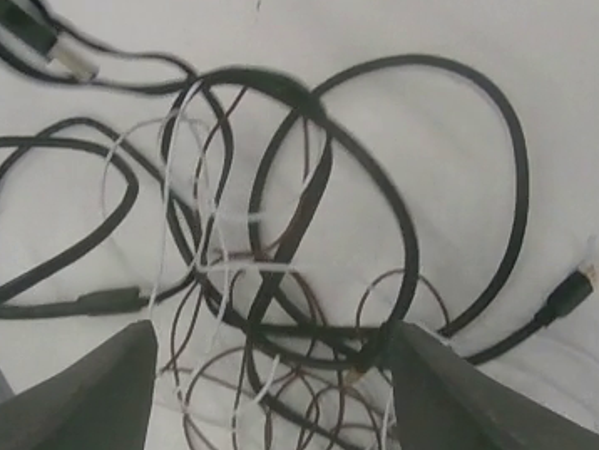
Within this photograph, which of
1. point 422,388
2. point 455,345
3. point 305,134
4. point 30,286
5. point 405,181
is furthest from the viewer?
point 30,286

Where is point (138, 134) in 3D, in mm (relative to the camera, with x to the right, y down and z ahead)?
(-100, -55, 404)

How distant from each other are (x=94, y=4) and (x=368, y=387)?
1.046 feet

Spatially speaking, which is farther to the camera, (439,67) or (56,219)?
(56,219)

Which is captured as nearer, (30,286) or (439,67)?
(439,67)

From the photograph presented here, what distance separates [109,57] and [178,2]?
5.7 centimetres

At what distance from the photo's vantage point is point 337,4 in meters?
0.383

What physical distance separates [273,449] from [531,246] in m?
0.157

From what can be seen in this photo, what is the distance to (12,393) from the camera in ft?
1.254

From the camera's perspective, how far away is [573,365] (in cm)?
28.5

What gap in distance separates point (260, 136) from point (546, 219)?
15.9 cm

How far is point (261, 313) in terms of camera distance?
338 mm

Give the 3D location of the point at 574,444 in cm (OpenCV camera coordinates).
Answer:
(3.5, 2.8, 8.2)

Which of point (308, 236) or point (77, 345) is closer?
point (308, 236)

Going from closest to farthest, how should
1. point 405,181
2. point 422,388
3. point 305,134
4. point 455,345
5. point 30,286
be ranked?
point 422,388
point 455,345
point 405,181
point 305,134
point 30,286

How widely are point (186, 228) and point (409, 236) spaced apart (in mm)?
128

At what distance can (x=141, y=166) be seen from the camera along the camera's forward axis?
39.5cm

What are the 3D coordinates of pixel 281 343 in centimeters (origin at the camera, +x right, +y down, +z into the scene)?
(-0.9, 6.1, 33.2)

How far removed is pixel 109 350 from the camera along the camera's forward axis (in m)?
0.124

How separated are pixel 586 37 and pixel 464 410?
285 mm

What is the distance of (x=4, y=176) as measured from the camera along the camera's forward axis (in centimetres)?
43.4

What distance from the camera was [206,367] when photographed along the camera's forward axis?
0.342m

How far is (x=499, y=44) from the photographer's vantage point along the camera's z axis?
342mm
